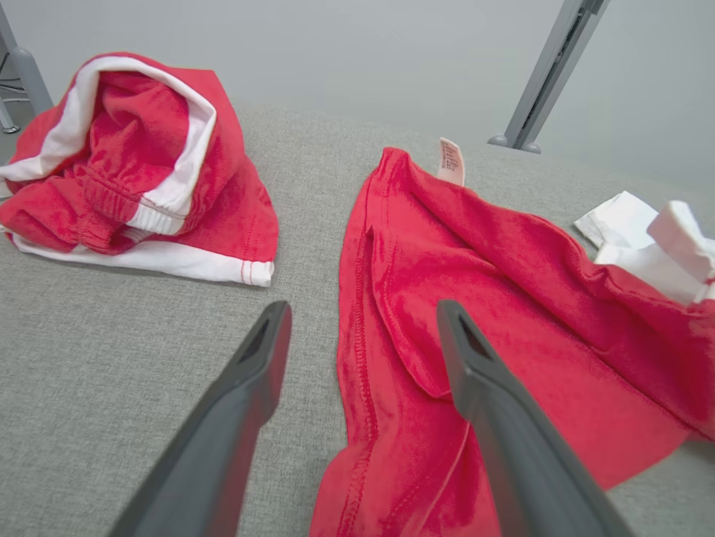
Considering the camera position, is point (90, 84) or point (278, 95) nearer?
point (90, 84)

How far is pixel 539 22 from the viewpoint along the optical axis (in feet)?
1.837

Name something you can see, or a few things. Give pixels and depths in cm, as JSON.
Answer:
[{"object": "garment", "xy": [529, 298], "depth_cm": 23.3}]

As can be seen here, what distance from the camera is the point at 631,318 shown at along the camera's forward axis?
0.203 meters

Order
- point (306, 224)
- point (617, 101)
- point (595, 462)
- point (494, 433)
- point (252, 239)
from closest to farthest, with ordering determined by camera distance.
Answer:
point (494, 433) → point (595, 462) → point (252, 239) → point (306, 224) → point (617, 101)

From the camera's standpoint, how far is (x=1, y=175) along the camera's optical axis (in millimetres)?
246

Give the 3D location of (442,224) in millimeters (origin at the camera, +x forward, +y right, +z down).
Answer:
(268, 63, -32)

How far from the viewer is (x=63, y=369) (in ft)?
0.593

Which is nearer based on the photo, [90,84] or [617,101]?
[90,84]

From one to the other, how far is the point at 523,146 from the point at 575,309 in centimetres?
61.0

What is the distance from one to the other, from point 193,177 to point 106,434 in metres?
0.124

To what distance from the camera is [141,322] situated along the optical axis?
7.88 inches

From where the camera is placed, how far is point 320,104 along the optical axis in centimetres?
69.7

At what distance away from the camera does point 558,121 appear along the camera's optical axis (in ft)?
2.230

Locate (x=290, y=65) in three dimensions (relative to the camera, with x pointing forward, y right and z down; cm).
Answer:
(64.8, -12.0, -36.2)

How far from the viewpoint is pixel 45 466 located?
0.156 meters

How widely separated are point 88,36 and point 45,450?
29.90 inches

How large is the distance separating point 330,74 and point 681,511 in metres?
0.707
